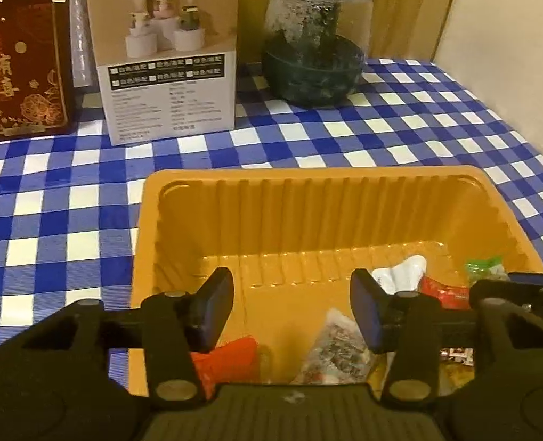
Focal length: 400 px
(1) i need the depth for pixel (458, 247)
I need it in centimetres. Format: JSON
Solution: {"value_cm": 31.1}
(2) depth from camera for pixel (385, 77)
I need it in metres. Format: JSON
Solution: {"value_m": 0.535}
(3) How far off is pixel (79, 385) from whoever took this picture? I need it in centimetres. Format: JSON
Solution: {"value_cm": 6.1}
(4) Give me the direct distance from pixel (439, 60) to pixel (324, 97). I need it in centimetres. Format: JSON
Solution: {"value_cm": 30.8}
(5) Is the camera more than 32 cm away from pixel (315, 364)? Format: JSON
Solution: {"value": false}
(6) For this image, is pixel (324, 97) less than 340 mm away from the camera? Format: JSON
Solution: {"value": false}
